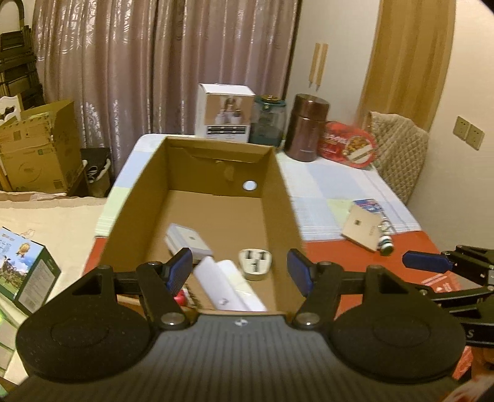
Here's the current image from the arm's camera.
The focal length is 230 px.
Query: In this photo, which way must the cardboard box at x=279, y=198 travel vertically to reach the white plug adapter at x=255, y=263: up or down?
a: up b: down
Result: b
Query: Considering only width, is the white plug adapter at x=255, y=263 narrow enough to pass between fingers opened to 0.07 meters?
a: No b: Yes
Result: b
